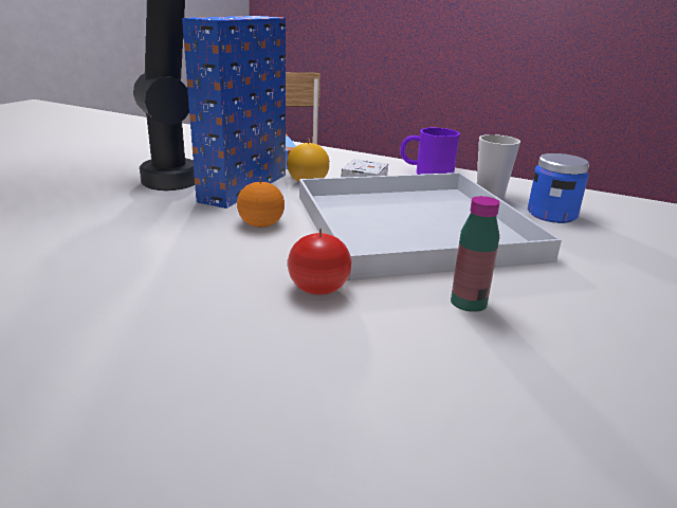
1. Which lies at a shorter distance from the camera: the mug at (434, 150) or the tray at (415, 223)? Use a full sentence.
Of the tray at (415, 223) and the mug at (434, 150), the one nearer the lens is the tray.
2. For pixel (128, 121) and the box at (235, 103), how much farther from the camera is the first? No need to be exact. Use a full sentence.
The range offset of pixel (128, 121) beyond the box at (235, 103) is 58 centimeters.
3. What distance is the jar at (557, 187) from the camera at? No need to be exact. Use a full sentence.
The range from the camera to the jar at (557, 187) is 86 centimeters.
